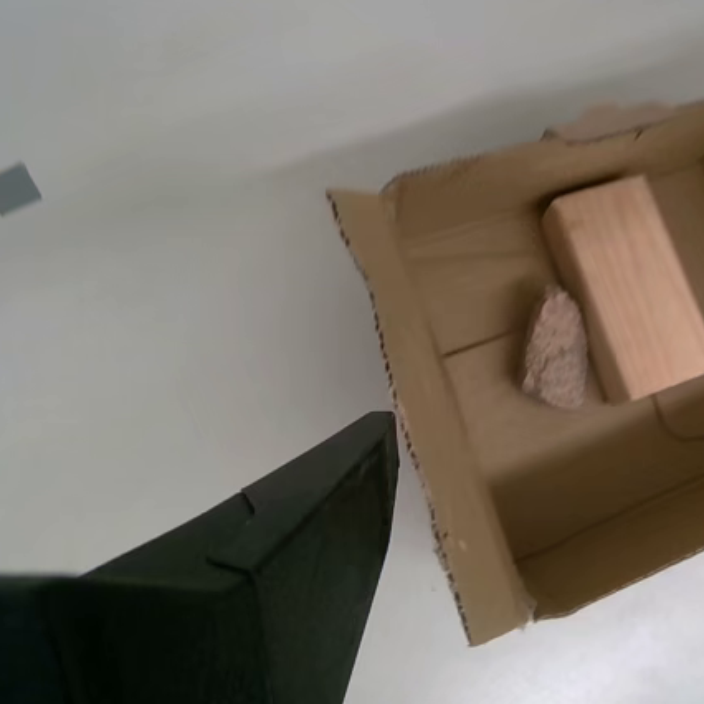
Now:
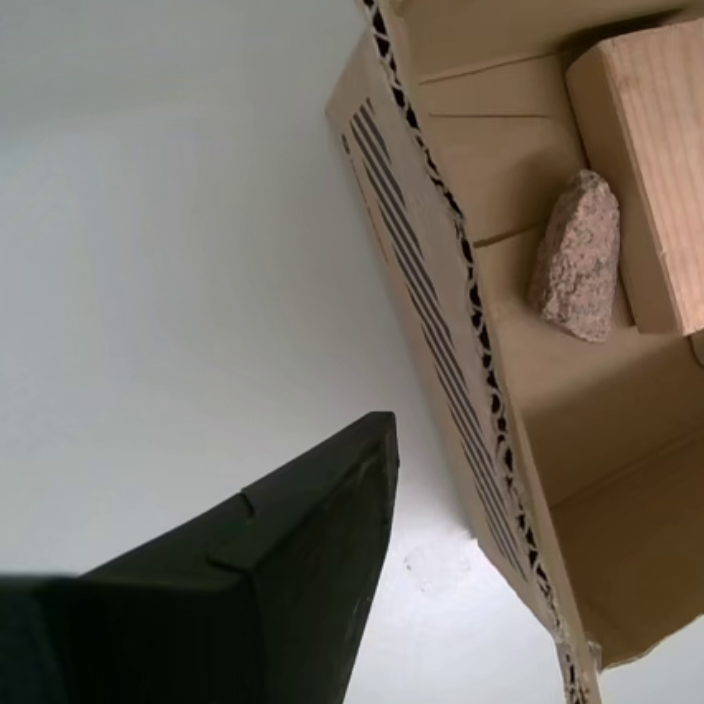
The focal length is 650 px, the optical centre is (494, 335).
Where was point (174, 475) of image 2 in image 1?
hidden
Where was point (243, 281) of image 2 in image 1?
[318, 370]
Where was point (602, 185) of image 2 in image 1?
[561, 294]
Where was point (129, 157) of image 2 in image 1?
[253, 293]
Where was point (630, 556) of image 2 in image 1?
[587, 566]
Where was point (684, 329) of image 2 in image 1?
[632, 396]
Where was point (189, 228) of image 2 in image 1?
[285, 336]
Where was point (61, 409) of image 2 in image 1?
[200, 453]
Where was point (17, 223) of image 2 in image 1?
[186, 335]
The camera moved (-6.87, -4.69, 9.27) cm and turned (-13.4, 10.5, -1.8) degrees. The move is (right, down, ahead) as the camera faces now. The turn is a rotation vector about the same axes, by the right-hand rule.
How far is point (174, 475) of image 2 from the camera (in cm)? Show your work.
Match in image 1: hidden, so can't triangulate
Depth ≈ 24.1 cm
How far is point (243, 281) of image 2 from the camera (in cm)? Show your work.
Match in image 1: (318, 370)
Lens distortion: small
Corrected for the turn = (318, 370) rotated by (13.4, -10.5, 1.8) degrees = (179, 205)
Shift in y = 205 − 281 = -76 px
Pixels from centre = 205 − 335 = -130 px
Depth = (focal length × move down − pixels from centre × move ahead) ÷ shift = (650 × (-4.69) − (-130) × 9.27) ÷ (-76) = (-3048.5 − (-1205.1)) ÷ (-76) = -1843.4 ÷ (-76) = 24.3 cm
